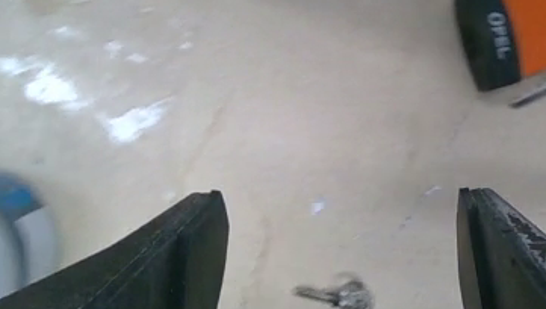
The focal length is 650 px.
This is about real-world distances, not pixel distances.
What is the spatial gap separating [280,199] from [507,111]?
0.114 metres

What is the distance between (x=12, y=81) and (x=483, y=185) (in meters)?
0.210

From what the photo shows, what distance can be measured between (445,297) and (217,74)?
0.477 ft

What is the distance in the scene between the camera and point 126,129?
28.9 cm

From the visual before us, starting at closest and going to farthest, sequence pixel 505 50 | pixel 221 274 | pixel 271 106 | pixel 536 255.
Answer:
pixel 536 255 → pixel 221 274 → pixel 505 50 → pixel 271 106

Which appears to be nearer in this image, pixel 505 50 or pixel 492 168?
pixel 505 50

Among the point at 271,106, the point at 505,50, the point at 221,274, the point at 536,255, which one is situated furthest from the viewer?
the point at 271,106

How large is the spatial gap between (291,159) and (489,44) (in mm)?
101

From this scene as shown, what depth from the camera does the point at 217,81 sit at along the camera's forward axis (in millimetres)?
290

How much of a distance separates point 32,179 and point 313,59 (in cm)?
12.7

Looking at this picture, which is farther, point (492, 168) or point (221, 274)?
point (492, 168)

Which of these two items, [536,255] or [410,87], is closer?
[536,255]

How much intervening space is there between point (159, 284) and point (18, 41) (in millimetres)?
208

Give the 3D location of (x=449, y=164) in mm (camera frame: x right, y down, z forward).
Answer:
(83, 5, 296)

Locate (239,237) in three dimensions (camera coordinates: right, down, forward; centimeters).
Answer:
(-1.3, 3.5, 29.4)

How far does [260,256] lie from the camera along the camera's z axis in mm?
295

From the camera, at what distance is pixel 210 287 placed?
0.459 ft

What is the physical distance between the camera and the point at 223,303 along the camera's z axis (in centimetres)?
29.5

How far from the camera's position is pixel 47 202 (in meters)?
0.289

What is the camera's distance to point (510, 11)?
0.887 feet

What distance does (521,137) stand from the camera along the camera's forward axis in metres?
0.297

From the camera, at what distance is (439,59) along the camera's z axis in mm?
293

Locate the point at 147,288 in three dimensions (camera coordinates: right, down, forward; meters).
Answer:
(-0.018, 0.020, 0.103)
